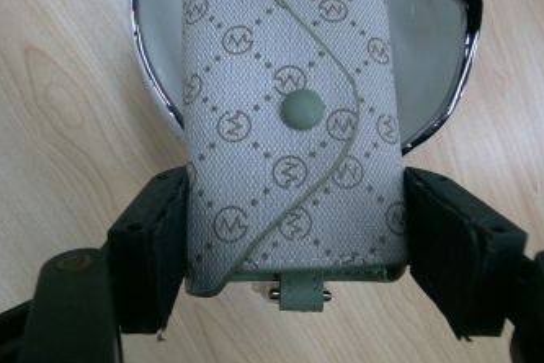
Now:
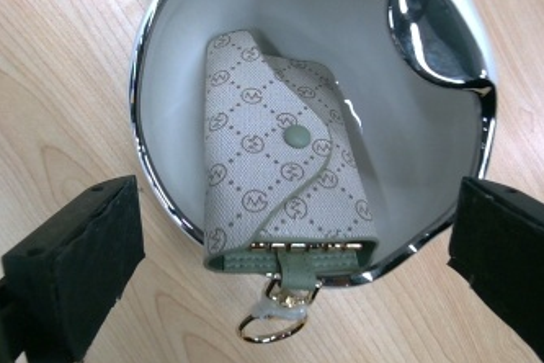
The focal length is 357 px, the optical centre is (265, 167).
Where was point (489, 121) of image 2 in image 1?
[471, 41]
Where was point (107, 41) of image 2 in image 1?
out of view
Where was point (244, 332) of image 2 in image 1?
hidden
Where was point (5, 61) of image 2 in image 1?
out of view
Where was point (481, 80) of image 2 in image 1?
out of view
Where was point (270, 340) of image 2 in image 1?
hidden
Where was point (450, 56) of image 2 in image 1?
out of view
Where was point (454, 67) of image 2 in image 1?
out of view
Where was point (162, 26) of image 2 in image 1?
out of view
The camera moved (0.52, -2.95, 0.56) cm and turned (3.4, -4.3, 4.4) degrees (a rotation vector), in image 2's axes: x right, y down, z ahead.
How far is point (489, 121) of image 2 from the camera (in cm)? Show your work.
Same point in image 1: (471, 41)
Lens distortion: small
Without the rotation = (471, 41) rotated by (-3.4, 4.3, -4.4) degrees = (494, 42)
Parallax in y = 42 - 121 = -79 px
Pixels from centre = 42 - 167 = -125 px
Depth = (focal length * move down - pixels from centre * move ahead) / parallax = (357 * (-2.95) - (-125) * 0.56) / (-79) = (-1053.15 - (-70)) / (-79) = -983.15 / (-79) = 12.4 cm
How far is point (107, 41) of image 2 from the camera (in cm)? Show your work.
Same point in image 1: out of view, so can't triangulate
Estimated depth: about 19.0 cm
